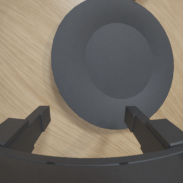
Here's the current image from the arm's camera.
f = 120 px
The estimated distance from the plate @ <112, 61> to pixel <80, 149> is 143 millimeters.
Relative to the camera, pixel <163, 111> is deeper than pixel <80, 149> by 33 millimeters.
The plate @ <112, 61> is at a depth of 169 millimeters.
Comparing how far pixel <90, 23> and pixel <108, 146> are from the camera, the nearer is pixel <90, 23>.
Checking pixel <87, 9> against pixel <150, 29>, the farther from the camera turns out to be pixel <150, 29>.
Pixel <90, 67> is at a depth of 163 millimeters.
Pixel <163, 111> and pixel <87, 9> sit about 223 millimeters from each other.
